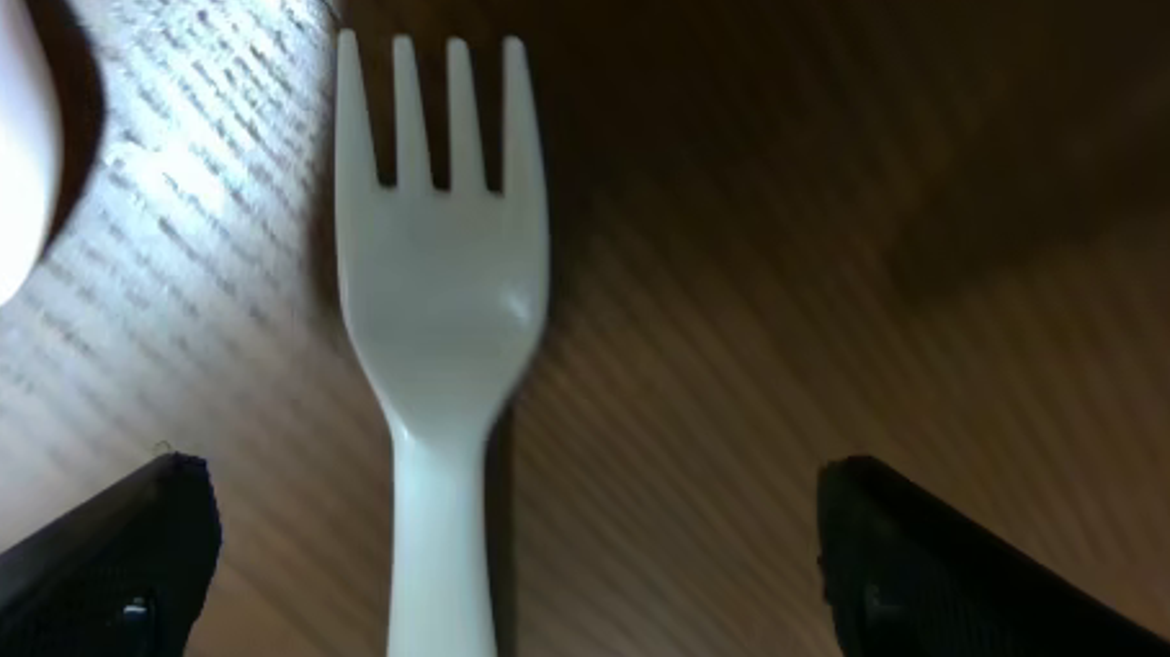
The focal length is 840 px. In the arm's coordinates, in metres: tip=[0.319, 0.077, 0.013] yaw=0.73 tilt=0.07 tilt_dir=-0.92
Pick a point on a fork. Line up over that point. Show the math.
Fork: pixel (441, 251)
Spot straight below the gripper: (499, 376)
Offset right in the picture ≈ -0.007 m
Offset up in the picture ≈ 0.019 m
Picture right, in the arm's axes = (cos(yaw), sin(yaw)) = (cos(0.73), sin(0.73)) = (0.745, 0.667)
Picture up, in the arm's axes = (-sin(yaw), cos(yaw)) = (-0.667, 0.745)
Move = offset right × picture right + offset up × picture up = -0.007 × (0.745, 0.667) + 0.019 × (-0.667, 0.745) = (-0.018, 0.009) m
New position = tip + move = (0.319, 0.077) + (-0.018, 0.009) = (0.301, 0.086) m
Length of the move = √((-0.018)² + 0.009²) = 0.02012 m
Lined up before moving (within 0.02 m)? 0.02012 ≥ 0.02, so no
